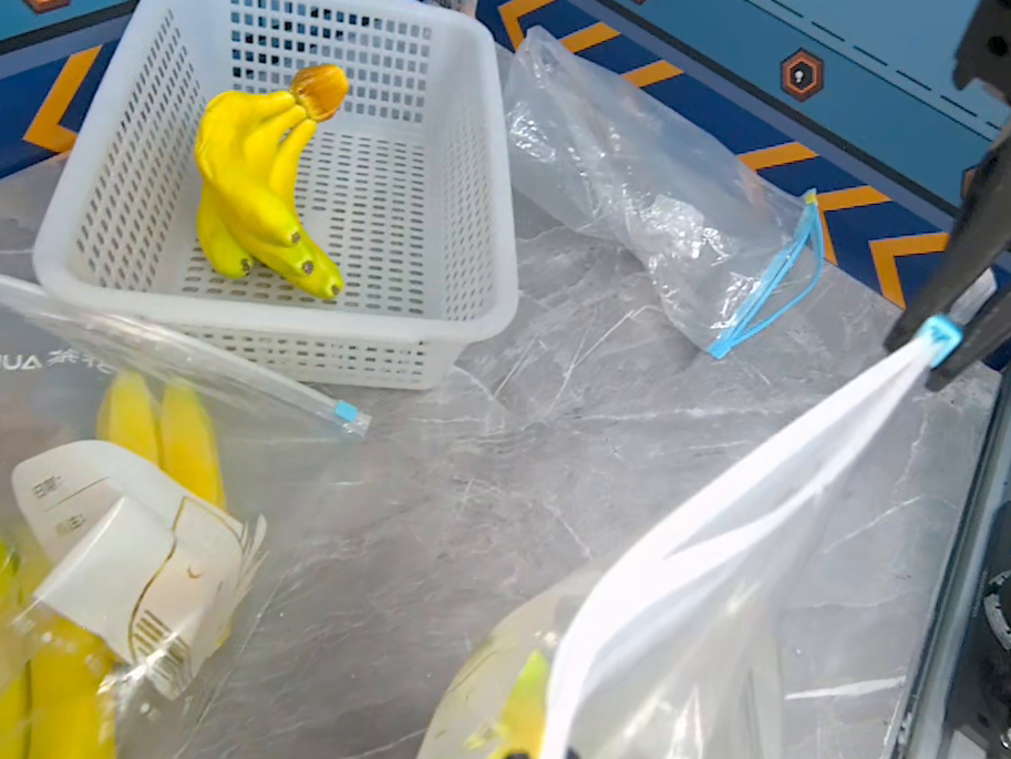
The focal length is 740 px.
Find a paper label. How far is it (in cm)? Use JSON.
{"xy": [157, 559], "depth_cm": 29.8}
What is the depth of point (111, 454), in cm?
30.0
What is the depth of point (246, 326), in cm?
40.1
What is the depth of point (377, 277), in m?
0.579
